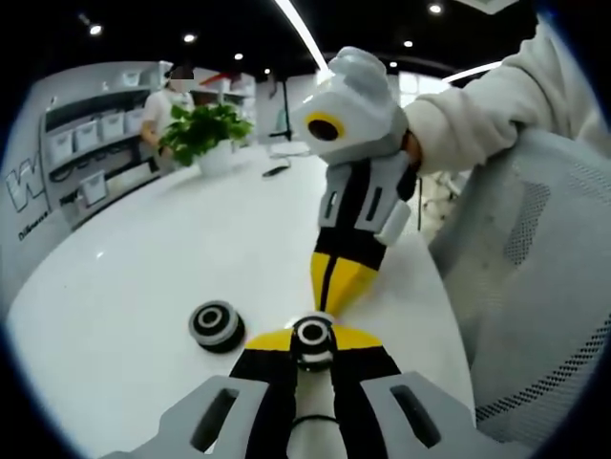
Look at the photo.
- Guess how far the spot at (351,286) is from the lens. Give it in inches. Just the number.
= 5.4
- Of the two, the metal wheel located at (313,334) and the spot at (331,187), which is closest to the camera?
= metal wheel located at (313,334)
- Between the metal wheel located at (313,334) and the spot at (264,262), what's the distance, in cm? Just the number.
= 11.6
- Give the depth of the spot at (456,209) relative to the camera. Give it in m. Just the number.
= 0.202
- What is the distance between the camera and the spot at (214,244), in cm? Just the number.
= 26.3
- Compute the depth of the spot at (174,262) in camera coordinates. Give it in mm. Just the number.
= 228
